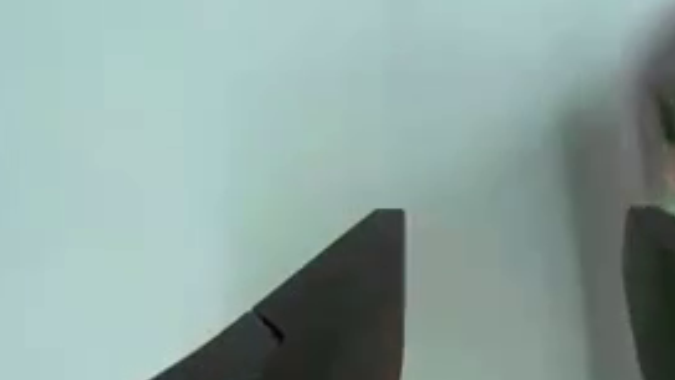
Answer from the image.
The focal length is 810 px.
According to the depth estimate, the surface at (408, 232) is 24 centimetres from the camera.
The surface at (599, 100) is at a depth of 23 centimetres.
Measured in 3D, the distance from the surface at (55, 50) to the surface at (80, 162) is 3 centimetres.
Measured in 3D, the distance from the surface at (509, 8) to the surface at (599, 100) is 4 centimetres.
